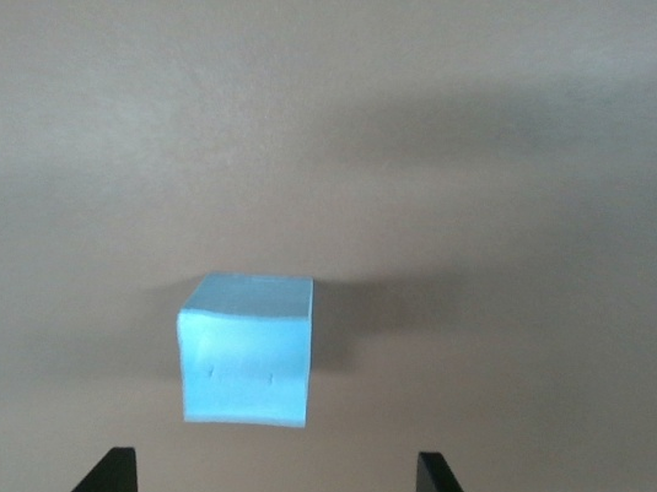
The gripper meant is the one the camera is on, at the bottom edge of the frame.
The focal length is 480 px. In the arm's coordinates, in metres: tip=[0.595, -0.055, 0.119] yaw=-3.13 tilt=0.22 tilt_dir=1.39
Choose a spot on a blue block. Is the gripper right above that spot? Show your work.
Blue block: pixel (246, 351)
Spot straight below the gripper: (290, 391)
Offset right in the image ~ -0.020 m
Offset up in the image ~ 0.021 m
Image right, in the arm's axes = (cos(yaw), sin(yaw)) = (cos(-3.13), sin(-3.13)) = (-1.000, -0.012)
Image up, in the arm's axes = (-sin(yaw), cos(yaw)) = (0.012, -1.000)
Move = offset right * image right + offset up * image up = -0.020 * (-1.000, -0.012) + 0.021 * (0.012, -1.000) = (0.020, -0.021) m
Goal = tip + move = (0.595, -0.055) + (0.020, -0.021) = (0.615, -0.076) m
Length of the move = sqrt(0.020**2 + (-0.021)**2) = 0.029 m
Lined up (within 0.02 m)? 0.029 >= 0.02, so no
